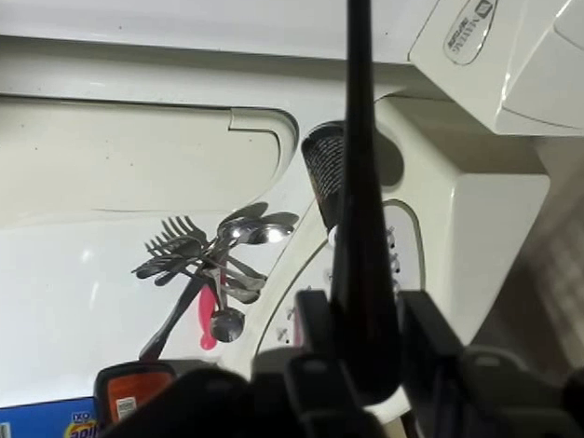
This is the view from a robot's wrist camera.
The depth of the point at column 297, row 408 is 11.1 cm.
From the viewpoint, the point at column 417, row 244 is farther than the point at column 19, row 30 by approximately 16.3 cm.
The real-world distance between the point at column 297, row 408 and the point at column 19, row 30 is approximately 35.5 cm.
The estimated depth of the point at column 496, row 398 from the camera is 11.8 cm.
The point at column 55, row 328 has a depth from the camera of 67.4 cm.
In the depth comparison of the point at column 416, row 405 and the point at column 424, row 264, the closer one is the point at column 416, row 405.
